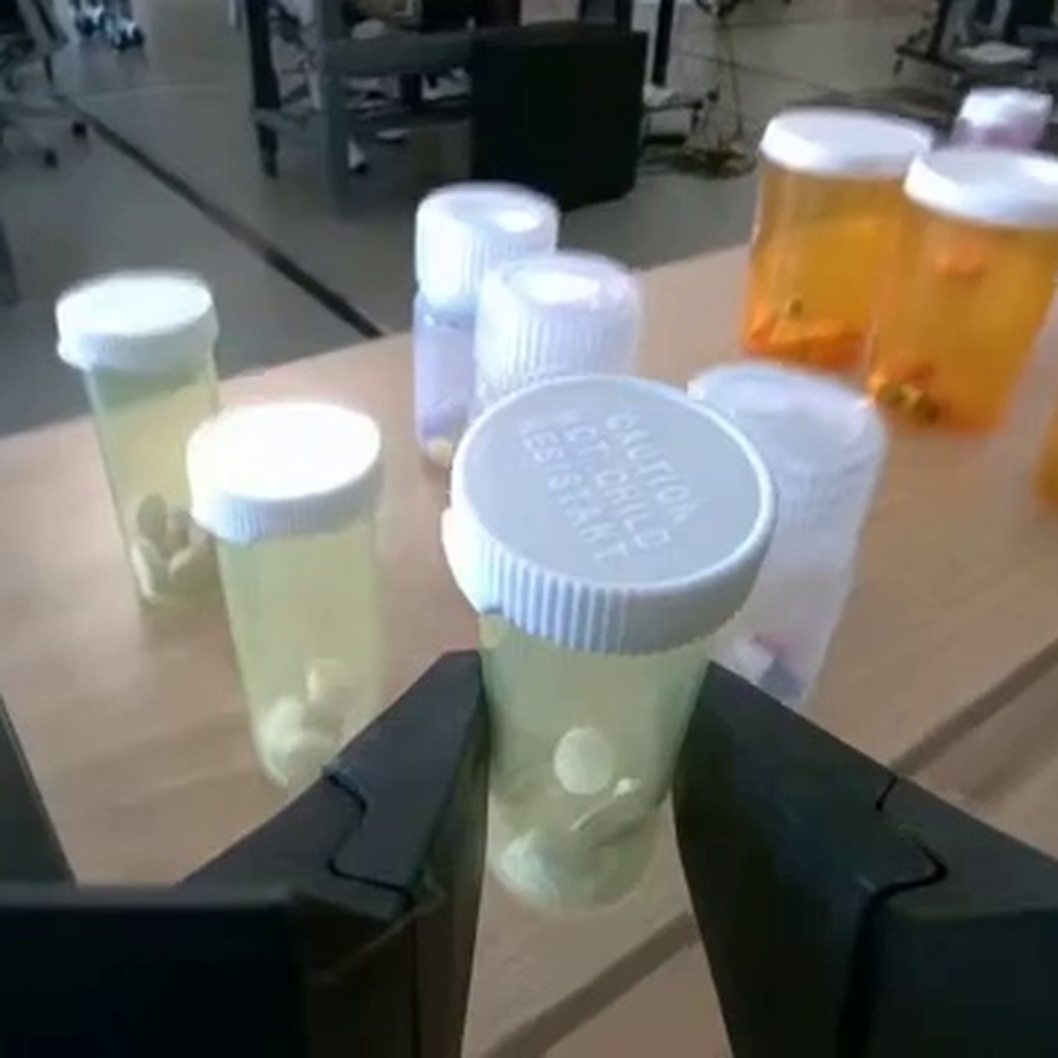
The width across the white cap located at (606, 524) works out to 24 mm.
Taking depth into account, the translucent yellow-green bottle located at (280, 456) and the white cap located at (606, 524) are 68 mm apart.
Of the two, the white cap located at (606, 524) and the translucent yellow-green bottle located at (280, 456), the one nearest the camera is the white cap.
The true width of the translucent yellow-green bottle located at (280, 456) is 22 mm.
